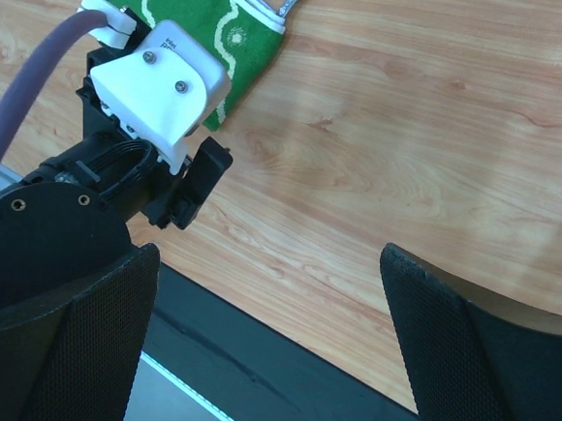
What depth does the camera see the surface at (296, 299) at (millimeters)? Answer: 361 millimeters
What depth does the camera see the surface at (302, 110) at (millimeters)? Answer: 340 millimeters
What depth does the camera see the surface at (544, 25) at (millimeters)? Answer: 254 millimeters
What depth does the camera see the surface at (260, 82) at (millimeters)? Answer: 357 millimeters
